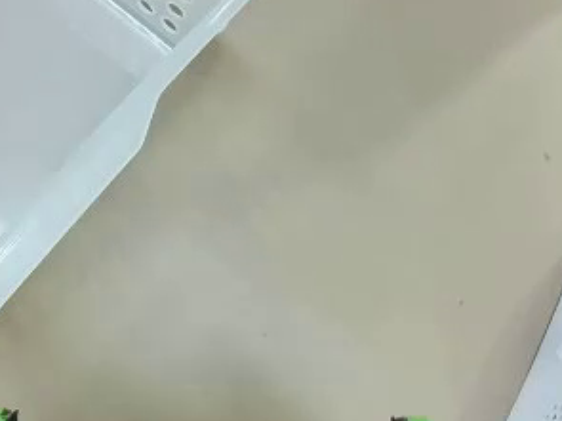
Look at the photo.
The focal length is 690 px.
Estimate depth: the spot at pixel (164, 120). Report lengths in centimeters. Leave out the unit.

25.6

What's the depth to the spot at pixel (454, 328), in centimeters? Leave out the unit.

26.1

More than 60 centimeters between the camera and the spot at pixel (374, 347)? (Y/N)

N

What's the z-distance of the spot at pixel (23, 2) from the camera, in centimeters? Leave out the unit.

25.6

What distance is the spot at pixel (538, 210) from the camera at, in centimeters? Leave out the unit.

27.6

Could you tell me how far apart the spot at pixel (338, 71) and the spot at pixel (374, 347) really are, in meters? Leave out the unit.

0.107

